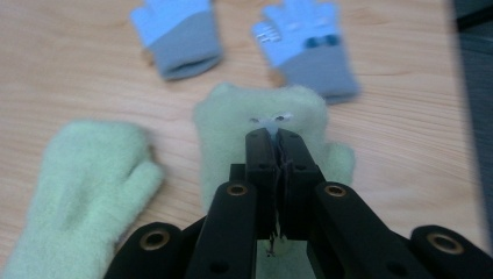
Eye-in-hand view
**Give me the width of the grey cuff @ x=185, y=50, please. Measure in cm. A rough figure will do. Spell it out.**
Six centimetres

